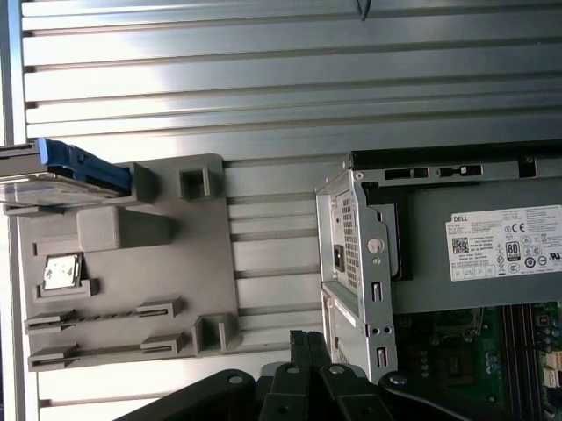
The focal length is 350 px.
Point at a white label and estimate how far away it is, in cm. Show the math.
Position in the image: (504, 241)
Opposite edges: (503, 210), (509, 275)
Span in pixels = sqrt((509 - 503)**2 + (275 - 210)**2) = 65 px
Real span ~ 4.2 cm
Depth = focal length * real span / span in pixels = 350 * 4.2 / 65 = 22.6 cm
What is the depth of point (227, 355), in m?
0.367
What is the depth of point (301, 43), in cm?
38.1
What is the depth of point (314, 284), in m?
0.371
